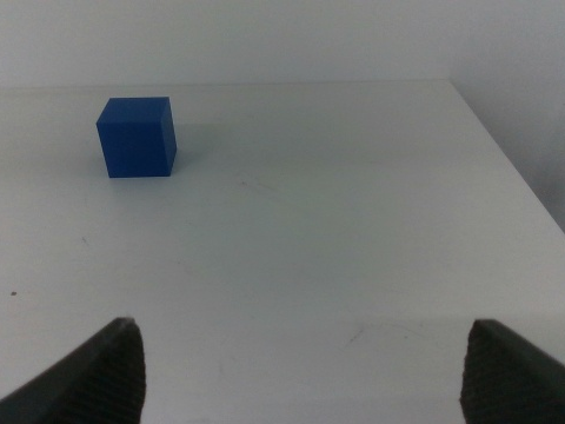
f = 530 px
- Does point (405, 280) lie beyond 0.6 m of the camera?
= no
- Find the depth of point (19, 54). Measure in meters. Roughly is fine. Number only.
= 0.61
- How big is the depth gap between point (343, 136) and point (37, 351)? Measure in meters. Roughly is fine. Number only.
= 0.22
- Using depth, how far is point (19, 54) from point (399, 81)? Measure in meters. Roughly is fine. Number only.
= 0.44
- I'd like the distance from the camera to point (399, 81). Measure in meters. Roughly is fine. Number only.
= 0.63
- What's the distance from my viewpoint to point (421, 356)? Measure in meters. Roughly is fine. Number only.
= 0.30
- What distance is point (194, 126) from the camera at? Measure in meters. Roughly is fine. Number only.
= 0.54
